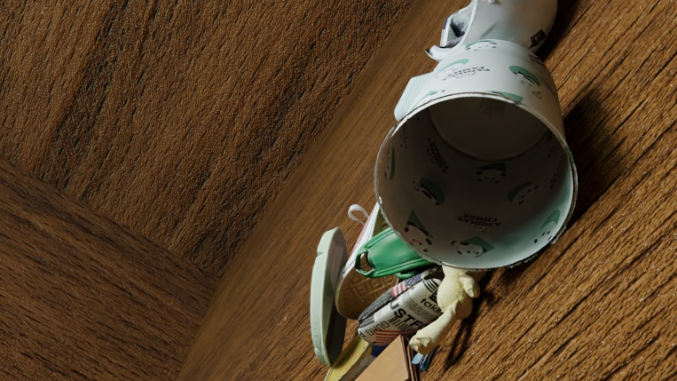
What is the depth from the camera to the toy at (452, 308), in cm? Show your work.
Edge pixels: (462, 269), (423, 355)
Actual size parallel to the image plane: about 12.0 cm
Size in the image = sqrt((462 - 423)^2 + (355 - 269)^2) = 94 px
Focal length: about 810 px
Distance from the camera = focal length * actual size / size in the image = 810 * 12.0 / 94 = 103.4 cm
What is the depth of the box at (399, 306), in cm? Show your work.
Edge pixels: (357, 330), (439, 286)
Actual size parallel to the image plane: about 13.1 cm
Size in the image = sqrt((439 - 357)^2 + (330 - 286)^2) = 93 px
Distance from the camera = focal length * actual size / size in the image = 810 * 13.1 / 93 = 114.1 cm
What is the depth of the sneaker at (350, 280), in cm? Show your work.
Edge pixels: (374, 203), (357, 315)
Actual size parallel to the image plane: about 17.7 cm
Size in the image = sqrt((374 - 357)^2 + (315 - 203)^2) = 113 px
Distance from the camera = focal length * actual size / size in the image = 810 * 17.7 / 113 = 126.9 cm
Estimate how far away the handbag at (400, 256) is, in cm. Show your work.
Edge pixels: (353, 267), (437, 264)
Actual size parallel to the image plane: about 11.9 cm
Size in the image = sqrt((437 - 353)^2 + (267 - 264)^2) = 84 px
Distance from the camera = focal length * actual size / size in the image = 810 * 11.9 / 84 = 114.8 cm
